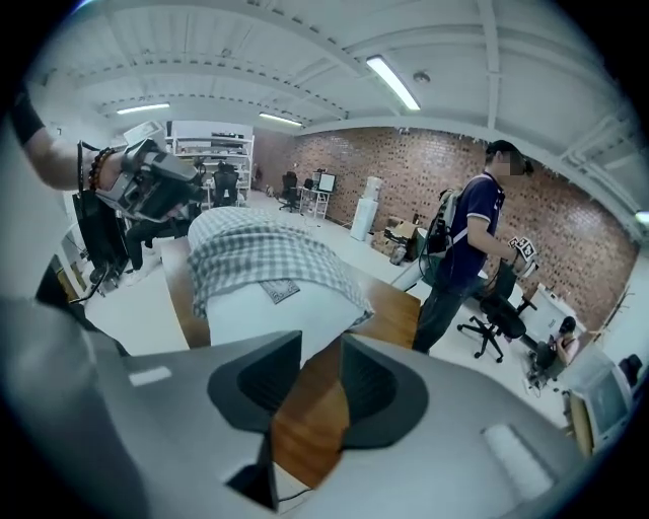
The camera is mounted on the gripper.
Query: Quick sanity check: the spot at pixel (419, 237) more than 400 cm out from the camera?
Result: no
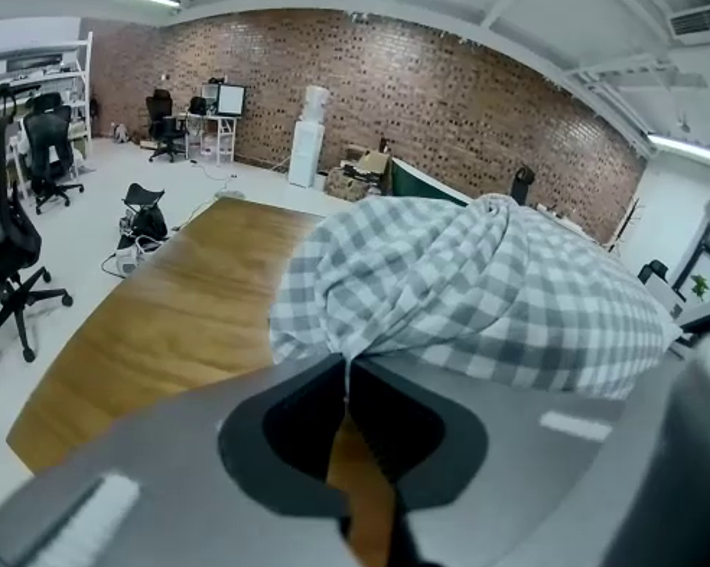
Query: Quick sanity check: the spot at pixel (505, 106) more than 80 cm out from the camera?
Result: yes
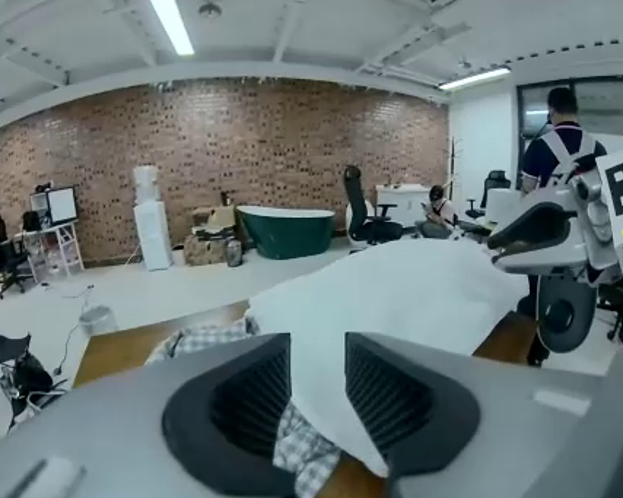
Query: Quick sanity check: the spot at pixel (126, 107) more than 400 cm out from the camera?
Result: no
